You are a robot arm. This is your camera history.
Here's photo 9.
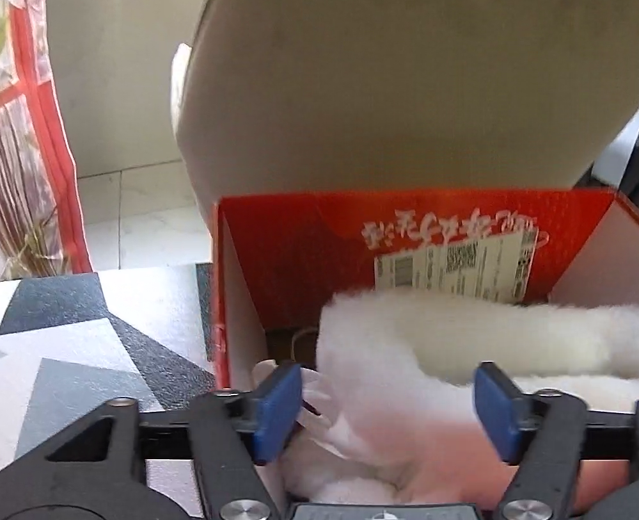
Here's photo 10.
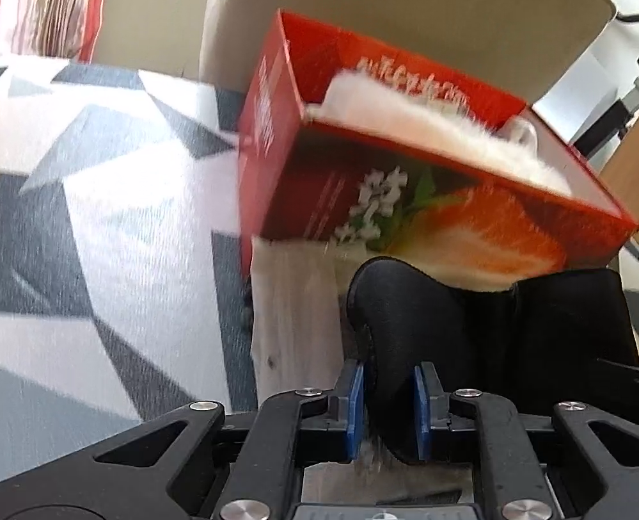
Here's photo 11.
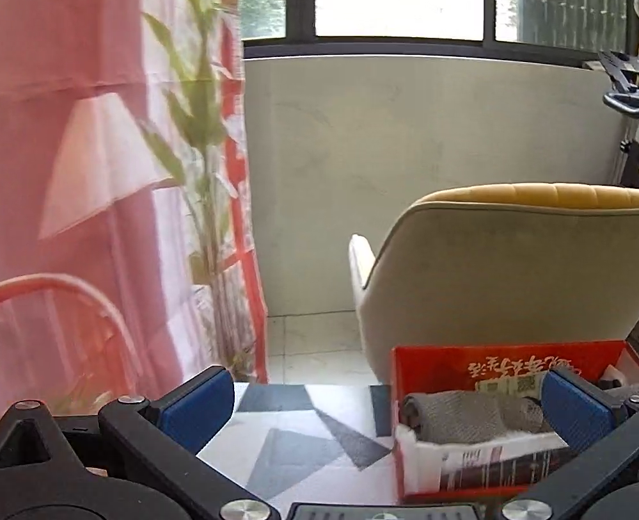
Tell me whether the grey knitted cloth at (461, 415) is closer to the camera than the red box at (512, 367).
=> Yes.
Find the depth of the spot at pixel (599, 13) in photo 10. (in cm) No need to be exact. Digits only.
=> 46
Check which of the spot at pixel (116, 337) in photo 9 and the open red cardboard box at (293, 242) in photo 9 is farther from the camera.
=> spot at pixel (116, 337) in photo 9
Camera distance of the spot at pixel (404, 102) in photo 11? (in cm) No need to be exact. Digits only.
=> 166
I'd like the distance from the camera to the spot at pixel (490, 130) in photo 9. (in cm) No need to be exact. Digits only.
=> 35
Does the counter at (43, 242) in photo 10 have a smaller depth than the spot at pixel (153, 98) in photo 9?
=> Yes.
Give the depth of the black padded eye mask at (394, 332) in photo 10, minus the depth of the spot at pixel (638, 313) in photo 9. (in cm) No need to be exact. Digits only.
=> -10
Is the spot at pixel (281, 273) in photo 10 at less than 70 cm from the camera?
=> Yes.
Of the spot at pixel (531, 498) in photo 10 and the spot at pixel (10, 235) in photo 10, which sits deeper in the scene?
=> spot at pixel (10, 235) in photo 10
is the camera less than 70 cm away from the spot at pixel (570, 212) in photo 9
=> Yes.
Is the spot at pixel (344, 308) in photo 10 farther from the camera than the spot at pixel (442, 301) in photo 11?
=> No.
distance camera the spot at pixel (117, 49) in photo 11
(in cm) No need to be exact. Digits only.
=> 47
